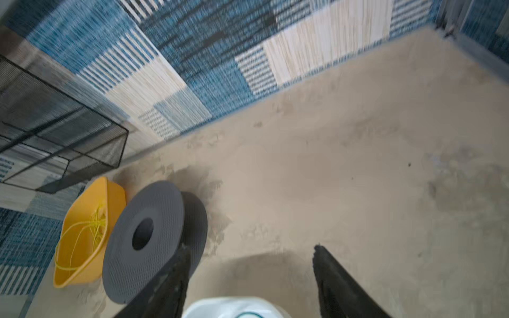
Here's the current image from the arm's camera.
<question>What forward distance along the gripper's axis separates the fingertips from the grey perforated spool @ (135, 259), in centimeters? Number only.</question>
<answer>14.5</answer>
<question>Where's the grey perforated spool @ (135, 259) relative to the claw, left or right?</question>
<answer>left</answer>
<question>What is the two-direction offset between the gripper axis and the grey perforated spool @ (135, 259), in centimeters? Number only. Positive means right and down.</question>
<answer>(-20.1, 20.3)</answer>
